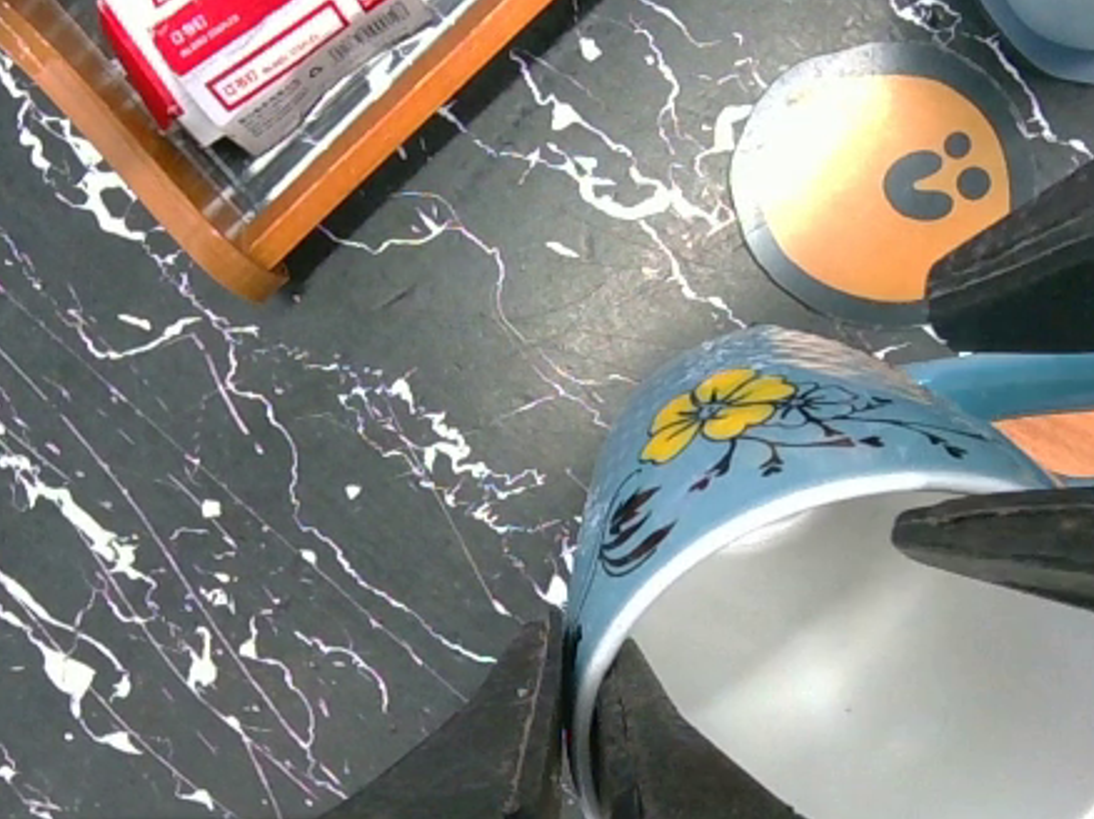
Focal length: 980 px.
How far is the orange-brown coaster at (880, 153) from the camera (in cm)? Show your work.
Actual size ≈ 8.2 cm
Edges: (779, 281), (967, 63)
Size in pixels = √((967 - 779)² + (281 - 63)²) = 288 px
Distance from the camera = focal length · actual size / size in pixels = 980 · 8.2 / 288 = 27.9 cm
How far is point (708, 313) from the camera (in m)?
0.303
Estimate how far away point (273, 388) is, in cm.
31.6
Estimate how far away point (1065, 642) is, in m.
0.147
